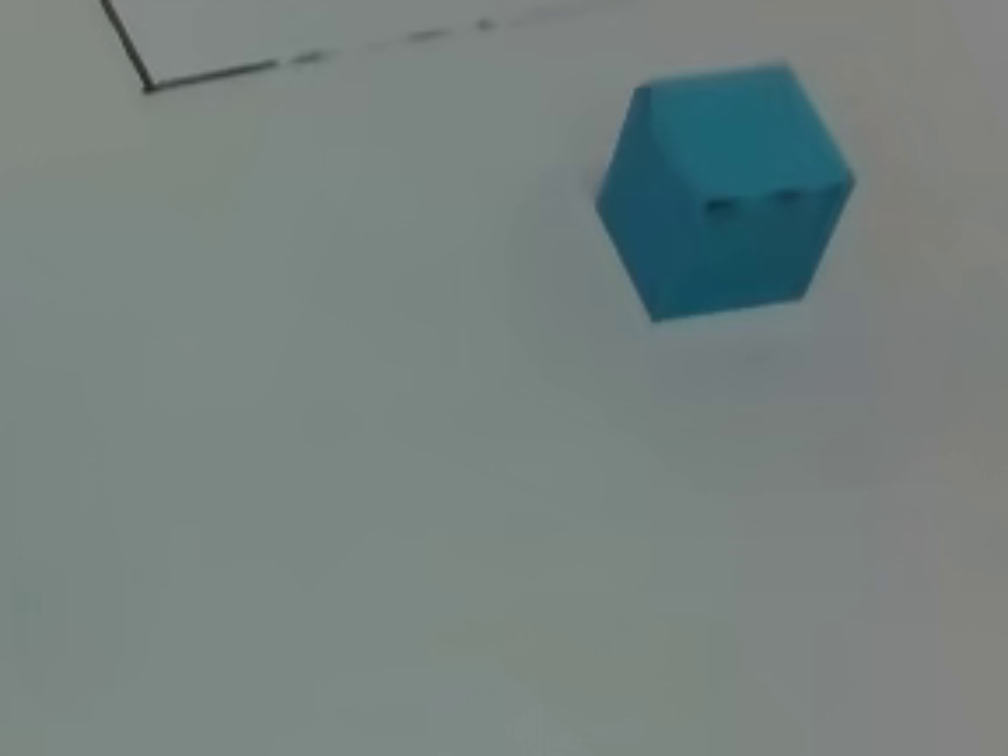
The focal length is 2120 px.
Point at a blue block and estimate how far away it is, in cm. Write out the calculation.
Pixel: (729, 187)
Opposite edges: (599, 209), (852, 173)
Size in the image = √((852 - 599)² + (209 - 173)²) = 256 px
Actual size ≈ 6.0 cm
Depth = focal length · actual size / size in the image = 2120 · 6.0 / 256 = 49.7 cm
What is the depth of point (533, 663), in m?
0.443
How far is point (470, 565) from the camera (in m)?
0.458
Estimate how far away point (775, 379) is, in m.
0.493
